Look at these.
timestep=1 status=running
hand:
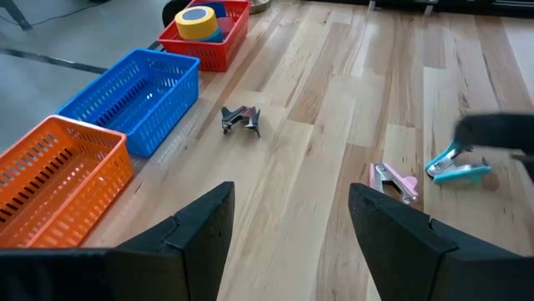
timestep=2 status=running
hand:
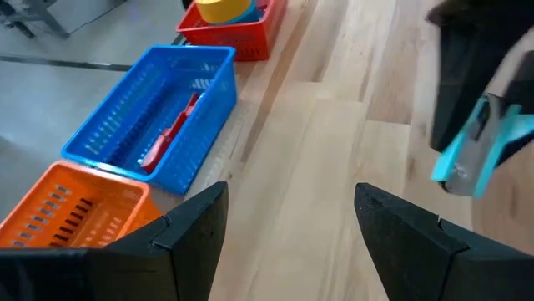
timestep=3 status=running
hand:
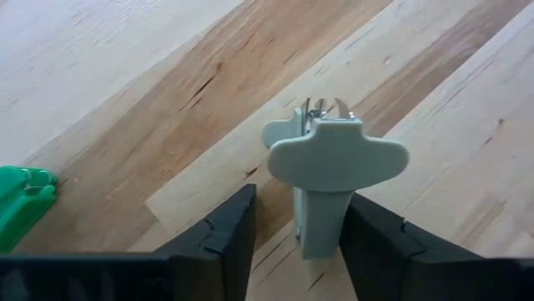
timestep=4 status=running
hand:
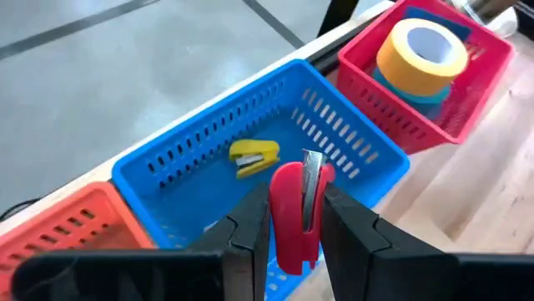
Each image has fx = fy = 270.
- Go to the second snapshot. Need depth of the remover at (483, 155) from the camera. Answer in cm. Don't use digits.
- Fourteen centimetres
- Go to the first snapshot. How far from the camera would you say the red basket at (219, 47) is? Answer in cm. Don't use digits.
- Forty centimetres
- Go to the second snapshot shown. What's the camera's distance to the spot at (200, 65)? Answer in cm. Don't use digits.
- Twenty-nine centimetres
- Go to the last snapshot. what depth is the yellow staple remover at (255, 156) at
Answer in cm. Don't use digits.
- Twenty centimetres
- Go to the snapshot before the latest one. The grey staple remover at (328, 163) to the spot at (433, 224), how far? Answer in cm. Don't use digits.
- Eight centimetres
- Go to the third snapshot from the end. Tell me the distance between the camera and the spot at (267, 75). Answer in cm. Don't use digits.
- Thirty-two centimetres
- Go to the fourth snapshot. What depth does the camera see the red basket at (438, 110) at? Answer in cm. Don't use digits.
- Twenty-three centimetres
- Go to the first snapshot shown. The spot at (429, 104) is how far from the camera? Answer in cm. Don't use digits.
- Thirty-seven centimetres
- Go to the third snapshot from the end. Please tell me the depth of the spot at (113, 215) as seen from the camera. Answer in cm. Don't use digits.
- Twenty-five centimetres
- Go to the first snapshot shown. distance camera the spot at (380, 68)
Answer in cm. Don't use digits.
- Forty-two centimetres
